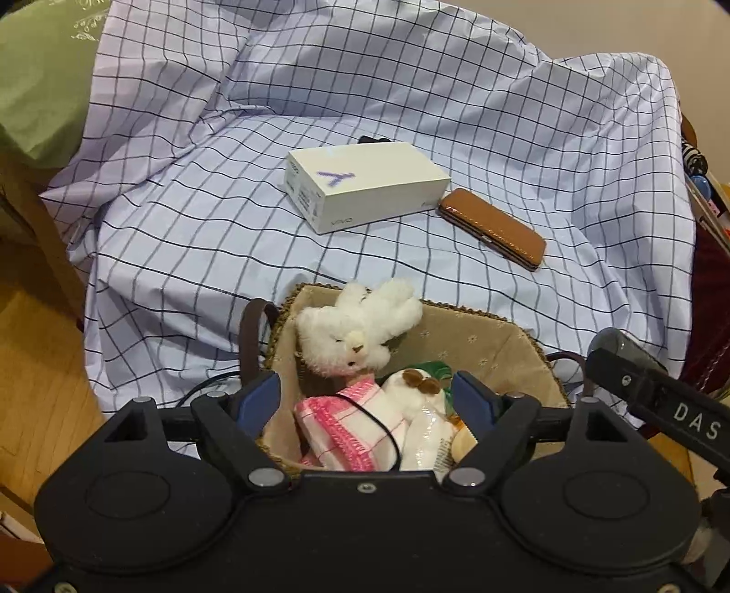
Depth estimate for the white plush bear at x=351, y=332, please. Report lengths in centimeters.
24

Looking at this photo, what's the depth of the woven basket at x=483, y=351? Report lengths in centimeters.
32

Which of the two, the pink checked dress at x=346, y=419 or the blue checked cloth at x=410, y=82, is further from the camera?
blue checked cloth

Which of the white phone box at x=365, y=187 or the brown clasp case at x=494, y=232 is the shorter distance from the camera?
white phone box

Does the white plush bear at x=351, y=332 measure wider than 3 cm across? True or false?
true

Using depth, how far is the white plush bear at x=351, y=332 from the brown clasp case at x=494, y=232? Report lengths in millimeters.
240

